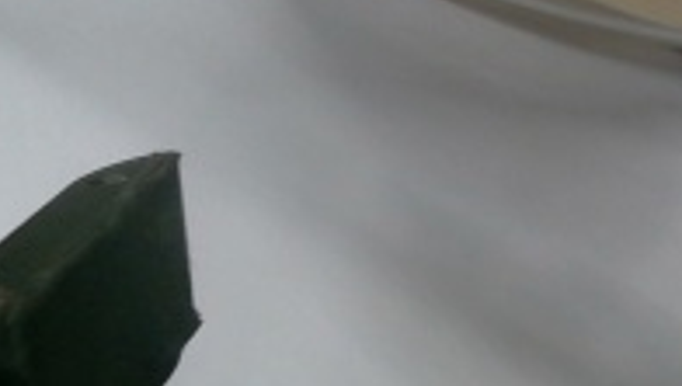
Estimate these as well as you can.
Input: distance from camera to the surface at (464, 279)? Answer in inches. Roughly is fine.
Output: The surface at (464, 279) sits about 5 inches away.
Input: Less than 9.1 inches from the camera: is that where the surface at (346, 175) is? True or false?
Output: true
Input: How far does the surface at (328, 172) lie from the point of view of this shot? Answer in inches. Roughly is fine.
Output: Around 6 inches.
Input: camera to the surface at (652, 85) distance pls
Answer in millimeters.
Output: 145 millimeters, roughly.
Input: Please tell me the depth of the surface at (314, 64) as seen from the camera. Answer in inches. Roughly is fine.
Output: Close to 7 inches.
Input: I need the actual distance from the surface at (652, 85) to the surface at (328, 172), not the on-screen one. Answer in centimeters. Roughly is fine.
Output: Looks like 7 centimeters.
